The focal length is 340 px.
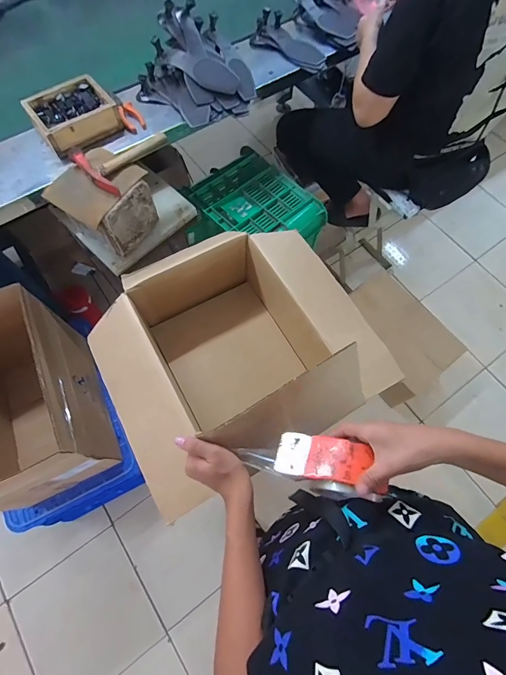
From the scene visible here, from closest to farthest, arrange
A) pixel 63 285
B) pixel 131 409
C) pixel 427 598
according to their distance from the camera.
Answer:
pixel 427 598 < pixel 131 409 < pixel 63 285

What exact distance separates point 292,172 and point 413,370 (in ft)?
3.321

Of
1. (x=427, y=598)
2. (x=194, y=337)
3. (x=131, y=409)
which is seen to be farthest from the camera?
(x=194, y=337)

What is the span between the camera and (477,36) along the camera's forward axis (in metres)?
0.679

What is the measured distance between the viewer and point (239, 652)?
362mm

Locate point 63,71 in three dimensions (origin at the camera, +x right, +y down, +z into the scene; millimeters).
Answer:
(-670, -937, 1198)

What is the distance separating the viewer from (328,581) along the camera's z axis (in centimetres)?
31.3

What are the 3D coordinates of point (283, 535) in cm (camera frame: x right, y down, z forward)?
(4.7, 30.3, 51.9)

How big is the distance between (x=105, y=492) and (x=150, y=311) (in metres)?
0.662

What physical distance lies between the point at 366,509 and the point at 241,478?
0.556 ft

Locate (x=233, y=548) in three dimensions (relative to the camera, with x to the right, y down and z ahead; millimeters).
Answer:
(-25, 267, 428)

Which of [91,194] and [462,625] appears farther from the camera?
[91,194]

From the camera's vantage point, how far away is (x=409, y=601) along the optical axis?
0.916 ft

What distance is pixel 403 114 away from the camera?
0.843 meters

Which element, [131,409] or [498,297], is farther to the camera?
[498,297]

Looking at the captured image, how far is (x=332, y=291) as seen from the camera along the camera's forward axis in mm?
763

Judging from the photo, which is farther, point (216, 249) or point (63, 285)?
point (63, 285)

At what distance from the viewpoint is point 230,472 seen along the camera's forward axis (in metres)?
0.476

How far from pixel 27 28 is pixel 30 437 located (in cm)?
132.4

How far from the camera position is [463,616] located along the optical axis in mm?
244

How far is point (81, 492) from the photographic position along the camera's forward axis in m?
0.988

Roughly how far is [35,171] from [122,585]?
1.303m

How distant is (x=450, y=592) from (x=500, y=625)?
0.051 metres
